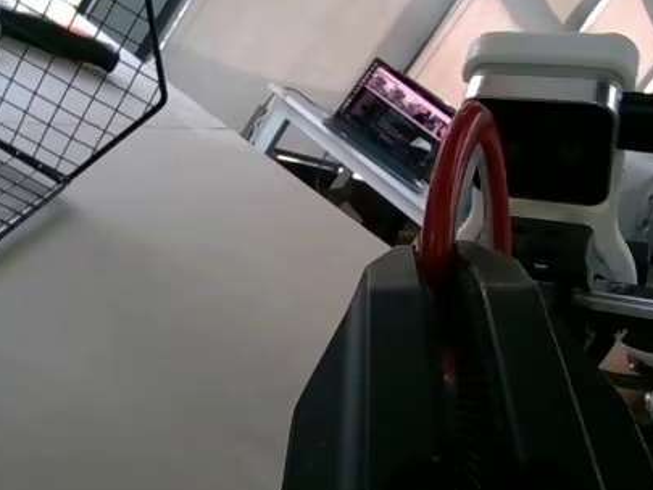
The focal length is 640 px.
Point 515,297 is how far from the camera? Reply in plain English. Around 7.4 cm.
Has point 444,268 got more than 20 cm of space between it and the camera? (yes/no) no
Point 41,324: less than 20 cm from camera? (yes/no) no
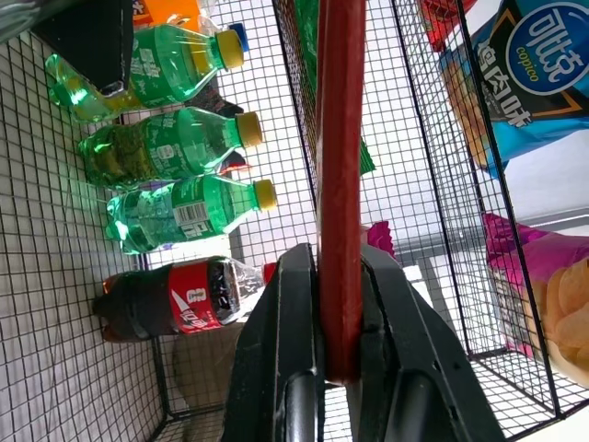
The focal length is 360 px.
Point 81,291 is how far from the camera? Reply in plain English. Around 28.3 cm.
Has point 304,313 got more than 4 cm of space between it and the camera? (yes/no) yes
Point 85,338: less than 12 cm from camera? (yes/no) no
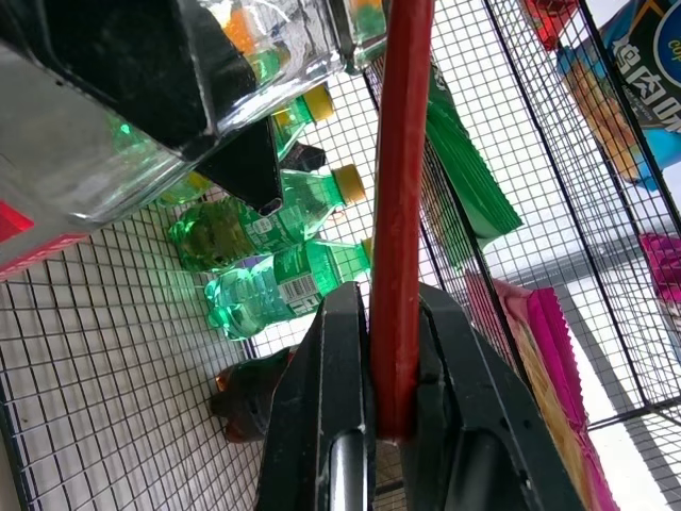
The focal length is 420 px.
Point 36,408 is how far from the camera? Reply in plain English. Around 16.9 cm.
Has point 389,224 got more than 9 cm of space between it and the camera? (yes/no) no
Point 367,358: less than 20 cm from camera? (yes/no) yes
